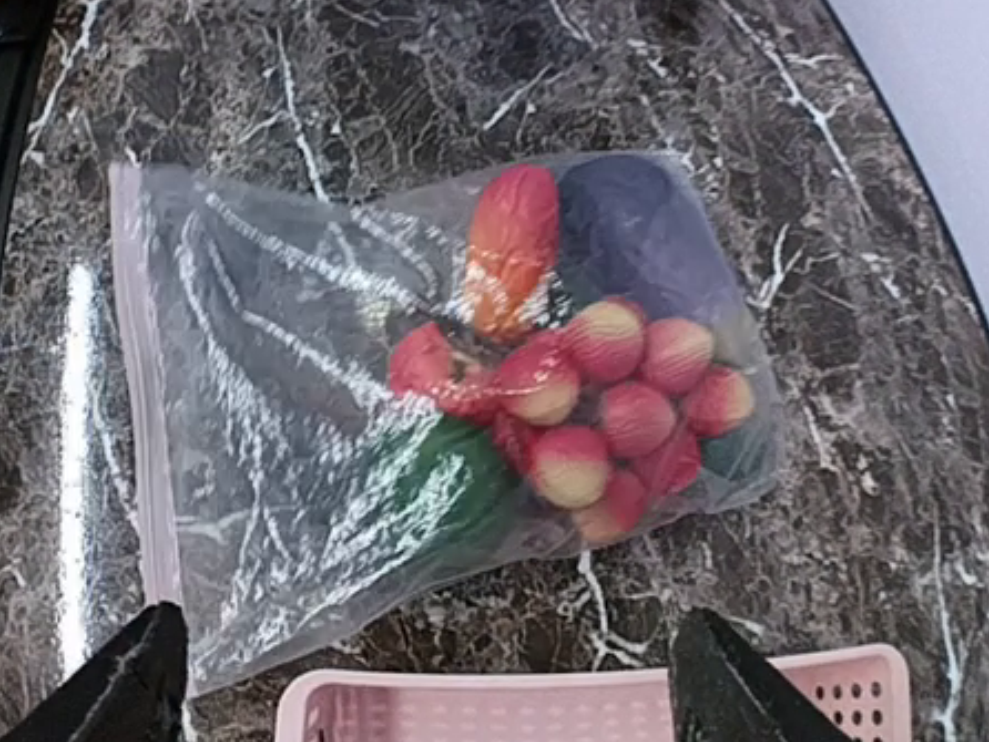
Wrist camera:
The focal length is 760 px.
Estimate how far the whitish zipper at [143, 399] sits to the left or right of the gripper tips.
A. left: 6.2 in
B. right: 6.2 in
A. left: 6.2 in
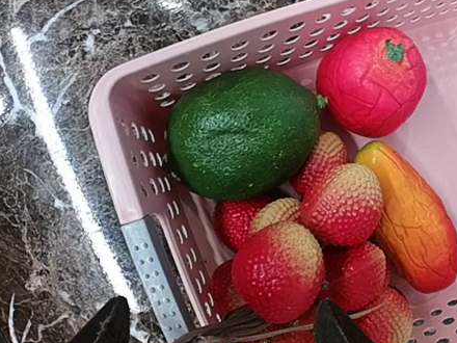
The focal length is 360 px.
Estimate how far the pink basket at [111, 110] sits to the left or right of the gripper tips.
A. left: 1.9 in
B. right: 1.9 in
A. left: 1.9 in
